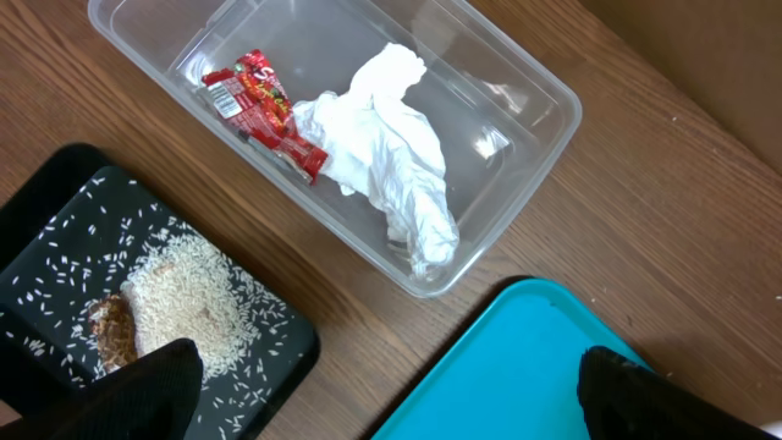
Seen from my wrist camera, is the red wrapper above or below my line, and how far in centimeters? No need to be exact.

2 cm up

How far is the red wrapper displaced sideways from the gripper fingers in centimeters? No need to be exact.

13 cm to the left

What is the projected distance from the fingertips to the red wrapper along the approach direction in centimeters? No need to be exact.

Approximately 29 cm

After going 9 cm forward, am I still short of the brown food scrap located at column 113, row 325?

Yep

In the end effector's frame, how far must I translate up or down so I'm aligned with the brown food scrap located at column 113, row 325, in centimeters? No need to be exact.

15 cm down

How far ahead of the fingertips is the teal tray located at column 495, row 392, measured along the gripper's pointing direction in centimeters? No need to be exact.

Approximately 19 cm

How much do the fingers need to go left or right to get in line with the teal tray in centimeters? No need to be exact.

10 cm to the right

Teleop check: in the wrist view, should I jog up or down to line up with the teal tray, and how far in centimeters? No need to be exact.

23 cm down

